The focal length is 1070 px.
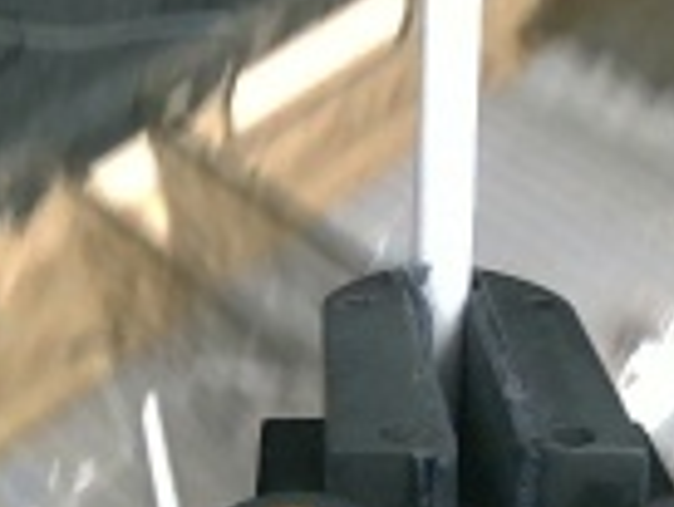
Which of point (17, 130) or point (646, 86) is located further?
point (17, 130)

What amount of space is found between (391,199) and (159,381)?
0.106 metres

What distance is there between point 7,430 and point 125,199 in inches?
3.01

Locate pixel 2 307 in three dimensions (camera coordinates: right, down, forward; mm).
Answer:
(-94, 15, 302)

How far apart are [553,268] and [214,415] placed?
0.395 feet

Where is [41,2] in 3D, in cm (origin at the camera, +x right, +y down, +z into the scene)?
(-45.0, -38.1, 164.7)

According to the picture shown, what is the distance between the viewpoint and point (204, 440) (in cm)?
30.8

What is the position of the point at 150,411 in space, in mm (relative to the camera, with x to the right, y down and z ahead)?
(-55, 47, 316)

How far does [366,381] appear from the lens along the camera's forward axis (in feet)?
0.287

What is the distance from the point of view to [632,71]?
1.259 feet

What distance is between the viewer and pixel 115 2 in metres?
1.640

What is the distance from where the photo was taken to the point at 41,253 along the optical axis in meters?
0.300

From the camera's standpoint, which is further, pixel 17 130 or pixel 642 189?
pixel 17 130

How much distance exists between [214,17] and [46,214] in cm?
136.0

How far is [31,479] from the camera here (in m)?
0.303

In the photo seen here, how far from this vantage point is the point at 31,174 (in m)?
0.282

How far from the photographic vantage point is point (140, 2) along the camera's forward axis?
1.638 metres

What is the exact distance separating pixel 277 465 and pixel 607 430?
1.03 inches

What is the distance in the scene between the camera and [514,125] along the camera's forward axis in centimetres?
39.5
